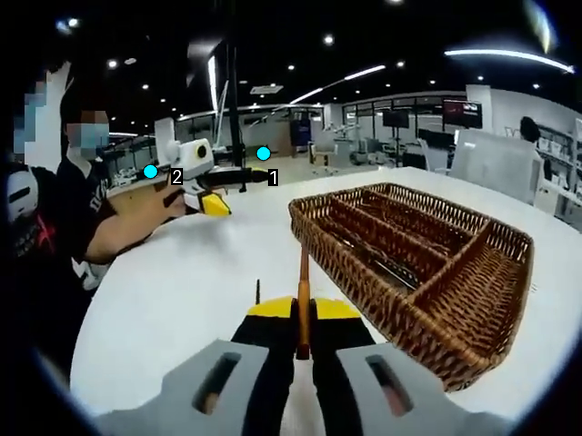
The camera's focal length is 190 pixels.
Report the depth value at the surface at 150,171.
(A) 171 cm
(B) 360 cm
(A)
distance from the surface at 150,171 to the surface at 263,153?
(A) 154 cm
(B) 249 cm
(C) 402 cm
(C)
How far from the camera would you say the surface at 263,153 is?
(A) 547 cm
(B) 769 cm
(A)
